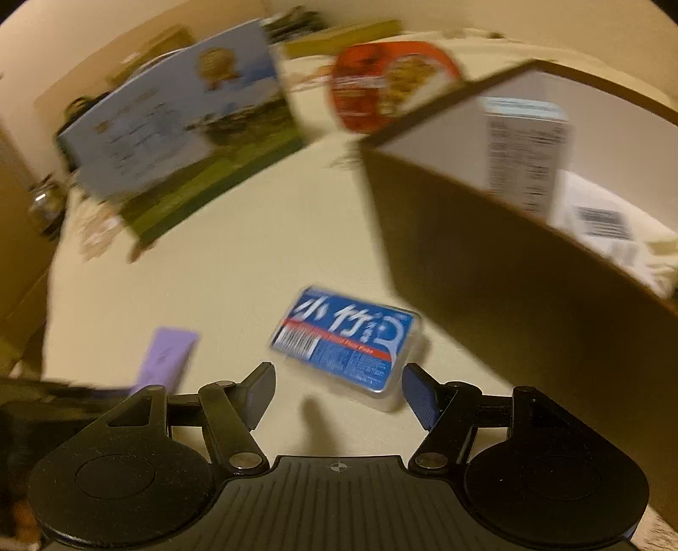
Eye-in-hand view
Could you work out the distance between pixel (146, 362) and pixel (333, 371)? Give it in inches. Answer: About 7.5 in
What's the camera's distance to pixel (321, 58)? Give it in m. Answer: About 0.824 m
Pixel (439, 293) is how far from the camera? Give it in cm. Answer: About 15.1 cm
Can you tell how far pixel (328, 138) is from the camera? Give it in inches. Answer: About 15.8 in
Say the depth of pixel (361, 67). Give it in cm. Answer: About 32.9 cm
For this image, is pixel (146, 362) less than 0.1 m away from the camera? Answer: No
